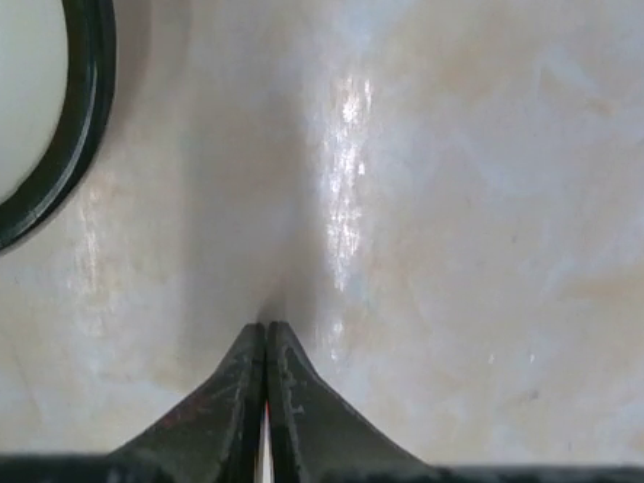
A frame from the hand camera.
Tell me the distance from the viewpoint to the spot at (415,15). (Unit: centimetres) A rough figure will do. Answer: ~13 centimetres.
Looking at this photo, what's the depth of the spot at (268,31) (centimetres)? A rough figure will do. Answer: ~13 centimetres.
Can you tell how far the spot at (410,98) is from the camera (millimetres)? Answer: ~136 millimetres.
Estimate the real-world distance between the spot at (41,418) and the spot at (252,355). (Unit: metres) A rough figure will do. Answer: ~0.07 metres.
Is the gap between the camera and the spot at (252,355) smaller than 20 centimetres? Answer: Yep.
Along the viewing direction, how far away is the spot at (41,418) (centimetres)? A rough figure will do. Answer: ~15 centimetres.
